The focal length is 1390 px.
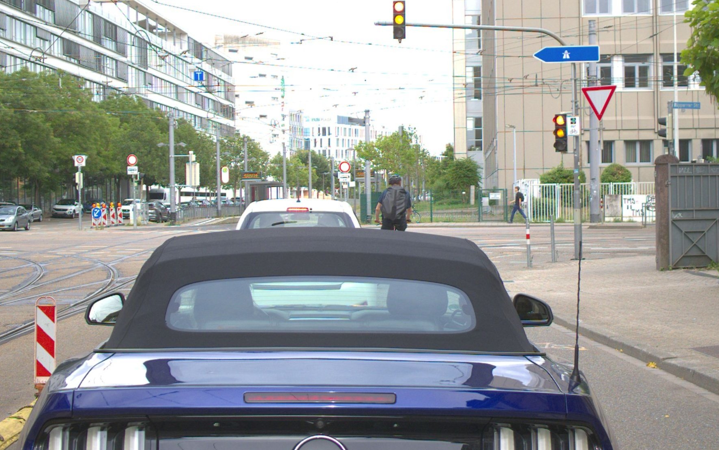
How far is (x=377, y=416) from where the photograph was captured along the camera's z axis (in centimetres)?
357

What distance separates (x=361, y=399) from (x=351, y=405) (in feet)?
0.15

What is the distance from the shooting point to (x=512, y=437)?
141 inches

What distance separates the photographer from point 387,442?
11.8ft

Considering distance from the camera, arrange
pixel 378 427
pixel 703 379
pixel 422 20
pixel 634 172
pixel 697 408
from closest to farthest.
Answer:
pixel 378 427 → pixel 697 408 → pixel 703 379 → pixel 422 20 → pixel 634 172

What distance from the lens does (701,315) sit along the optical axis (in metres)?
16.5

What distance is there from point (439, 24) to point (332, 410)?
86.8ft

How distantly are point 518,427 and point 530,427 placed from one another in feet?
0.10

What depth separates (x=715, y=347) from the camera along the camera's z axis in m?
13.4

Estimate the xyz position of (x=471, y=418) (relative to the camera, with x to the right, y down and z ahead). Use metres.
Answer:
(0.29, 0.50, 3.64)

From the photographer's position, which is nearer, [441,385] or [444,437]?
[444,437]

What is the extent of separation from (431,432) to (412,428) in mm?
74

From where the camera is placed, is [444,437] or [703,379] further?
[703,379]

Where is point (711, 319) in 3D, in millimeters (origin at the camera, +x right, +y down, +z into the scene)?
(3978, 1064, 15747)

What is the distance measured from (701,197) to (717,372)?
40.4 ft

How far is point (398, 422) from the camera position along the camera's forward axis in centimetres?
352

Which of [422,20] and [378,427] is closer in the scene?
[378,427]

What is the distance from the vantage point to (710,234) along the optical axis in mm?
23468

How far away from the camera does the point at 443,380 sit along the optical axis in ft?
13.5

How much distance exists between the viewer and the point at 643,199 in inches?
2709

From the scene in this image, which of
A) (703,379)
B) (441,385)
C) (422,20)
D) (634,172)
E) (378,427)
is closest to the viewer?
(378,427)

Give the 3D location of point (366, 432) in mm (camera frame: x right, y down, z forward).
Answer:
(18, 526, 3551)

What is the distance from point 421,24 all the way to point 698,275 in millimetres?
9585
